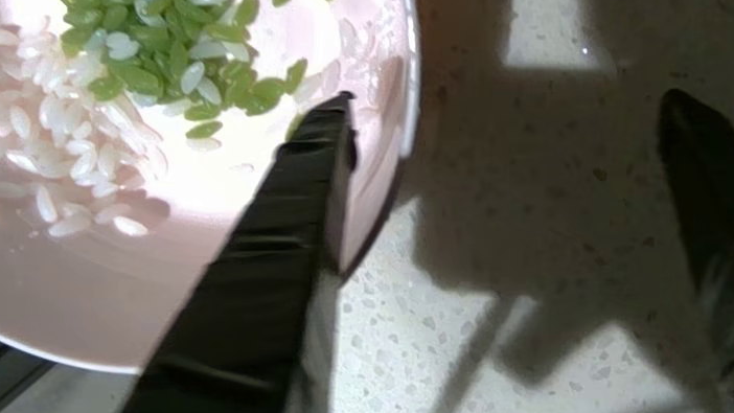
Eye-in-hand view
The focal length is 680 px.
farther target (the spot at pixel [417, 349], the spot at pixel [382, 24]) ... the spot at pixel [417, 349]
extra depth of the spot at pixel [183, 213] over the spot at pixel [549, 42] ... 32 mm
line length the spot at pixel [549, 42] to the spot at pixel [183, 213] ... 99 mm
the spot at pixel [640, 308] camera range ... 159 mm
sensor-to-spot at pixel [396, 274] distance ... 176 mm
sensor-to-spot at pixel [55, 12] distance ... 168 mm
